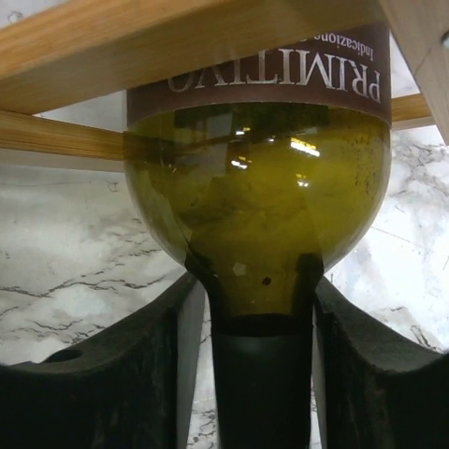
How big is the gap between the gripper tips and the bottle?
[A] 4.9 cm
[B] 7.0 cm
B
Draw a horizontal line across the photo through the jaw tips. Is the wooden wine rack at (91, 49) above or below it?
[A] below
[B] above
B
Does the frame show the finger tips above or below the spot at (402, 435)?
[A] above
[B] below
A
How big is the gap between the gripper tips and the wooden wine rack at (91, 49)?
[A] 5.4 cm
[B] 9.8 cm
B
